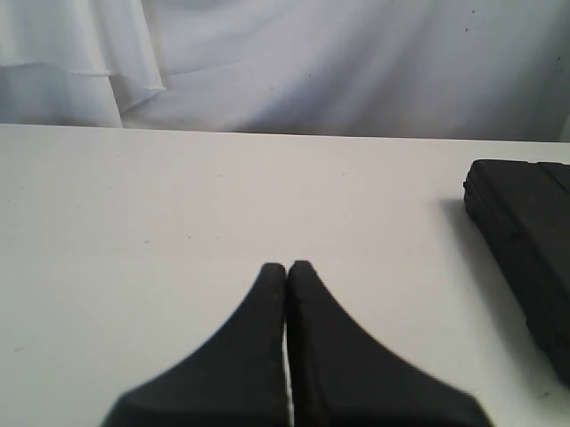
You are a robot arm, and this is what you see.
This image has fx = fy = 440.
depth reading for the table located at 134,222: 47.7 centimetres.
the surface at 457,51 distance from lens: 73.3 centimetres.
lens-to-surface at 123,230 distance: 46.4 centimetres.
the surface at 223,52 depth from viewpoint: 73.0 centimetres.
